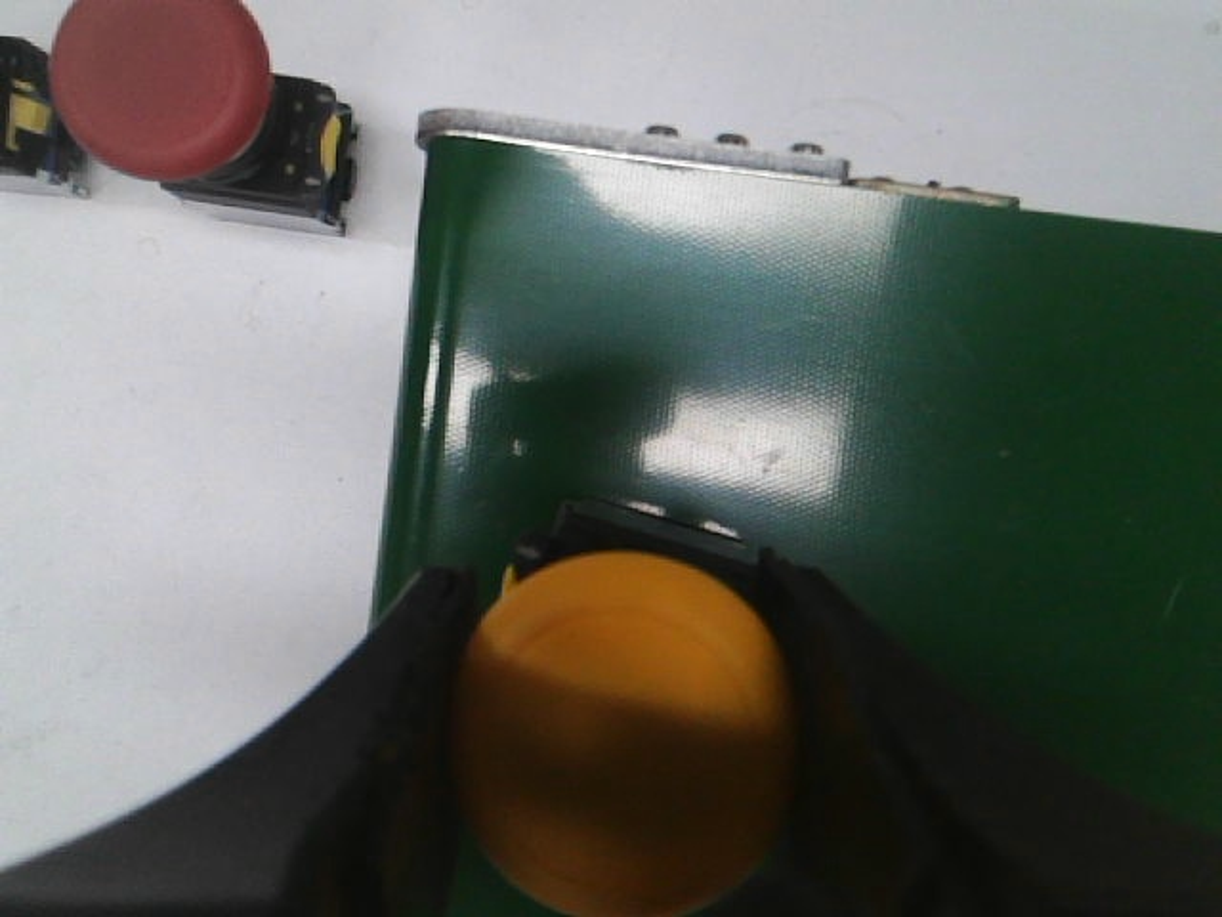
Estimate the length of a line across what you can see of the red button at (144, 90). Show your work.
Actual size: about 3.8 cm
Edges: (52, 90), (270, 90)
Apparent size = 270 - 52 = 218 px
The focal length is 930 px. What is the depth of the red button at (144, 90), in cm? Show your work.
Distance = focal length * actual size / apparent size = 930 * 3.8 / 218 = 16.2 cm
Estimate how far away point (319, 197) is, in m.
0.211
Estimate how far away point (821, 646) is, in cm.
10.3
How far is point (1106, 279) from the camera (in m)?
0.176
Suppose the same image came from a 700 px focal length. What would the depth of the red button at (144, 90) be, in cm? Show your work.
Distance = focal length * actual size / apparent size = 700 * 3.8 / 218 = 12.2 cm
